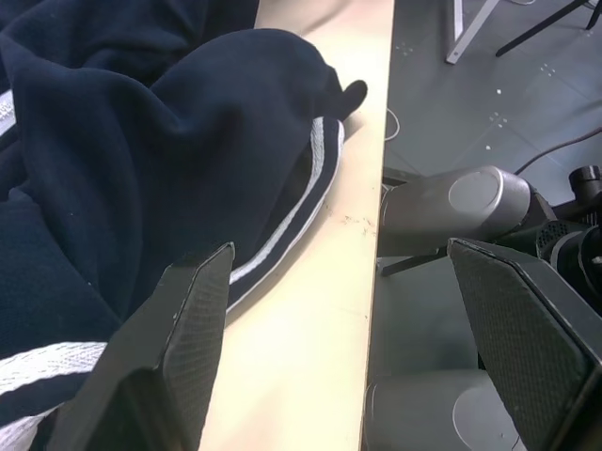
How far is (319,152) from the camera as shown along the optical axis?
207mm

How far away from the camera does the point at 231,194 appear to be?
16.8 centimetres

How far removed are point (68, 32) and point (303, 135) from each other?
0.122 meters

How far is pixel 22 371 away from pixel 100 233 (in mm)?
49

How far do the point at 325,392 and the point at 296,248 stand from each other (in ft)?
0.236

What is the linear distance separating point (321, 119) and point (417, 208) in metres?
0.276

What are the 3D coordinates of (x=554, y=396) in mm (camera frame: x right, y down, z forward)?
(43, 29, 62)

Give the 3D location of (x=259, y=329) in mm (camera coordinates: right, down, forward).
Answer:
(-20, 49, 178)

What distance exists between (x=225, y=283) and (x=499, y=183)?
1.228 feet

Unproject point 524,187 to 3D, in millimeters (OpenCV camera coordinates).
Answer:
(243, -43, 400)

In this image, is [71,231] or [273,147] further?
[273,147]

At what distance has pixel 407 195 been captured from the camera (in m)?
0.472

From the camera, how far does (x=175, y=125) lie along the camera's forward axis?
0.151 metres

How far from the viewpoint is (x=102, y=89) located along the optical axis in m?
0.133

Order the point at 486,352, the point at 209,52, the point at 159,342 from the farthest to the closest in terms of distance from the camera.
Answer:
1. the point at 209,52
2. the point at 486,352
3. the point at 159,342

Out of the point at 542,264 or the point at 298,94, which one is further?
the point at 298,94

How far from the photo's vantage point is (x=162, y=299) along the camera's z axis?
0.069 metres

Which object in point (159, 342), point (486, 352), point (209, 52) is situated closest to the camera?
point (159, 342)

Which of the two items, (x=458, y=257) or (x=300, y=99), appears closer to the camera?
(x=458, y=257)

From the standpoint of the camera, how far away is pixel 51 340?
10.8 centimetres

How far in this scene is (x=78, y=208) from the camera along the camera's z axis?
5.07 inches

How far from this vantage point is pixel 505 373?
77 mm

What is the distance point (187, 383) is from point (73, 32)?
0.605 feet
